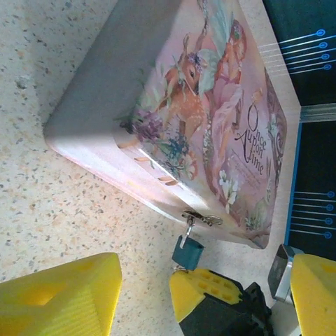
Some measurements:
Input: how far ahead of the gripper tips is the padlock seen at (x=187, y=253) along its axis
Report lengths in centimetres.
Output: about 11.5 centimetres
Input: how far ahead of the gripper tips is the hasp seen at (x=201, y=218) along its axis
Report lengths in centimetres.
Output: about 12.4 centimetres
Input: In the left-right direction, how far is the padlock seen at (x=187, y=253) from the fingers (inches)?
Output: 0.6 inches left
